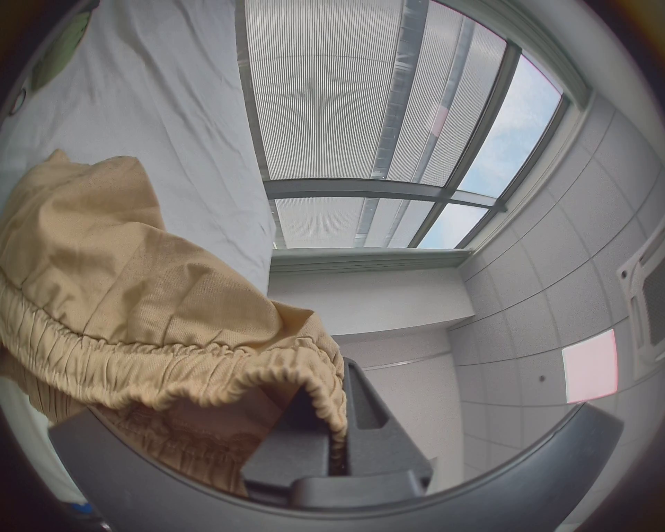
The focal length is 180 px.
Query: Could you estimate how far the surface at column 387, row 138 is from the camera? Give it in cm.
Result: Approximately 109.7 centimeters.
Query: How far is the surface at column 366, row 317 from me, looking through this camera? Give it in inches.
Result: It's roughly 80.5 inches from the lens.
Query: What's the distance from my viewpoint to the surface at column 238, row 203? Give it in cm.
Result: That's 77.9 centimeters.
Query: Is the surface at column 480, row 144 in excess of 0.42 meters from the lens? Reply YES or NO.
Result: YES
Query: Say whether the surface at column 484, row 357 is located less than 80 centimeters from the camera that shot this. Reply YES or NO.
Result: NO
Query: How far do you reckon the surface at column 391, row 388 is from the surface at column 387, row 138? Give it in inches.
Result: That's roughly 117.5 inches.
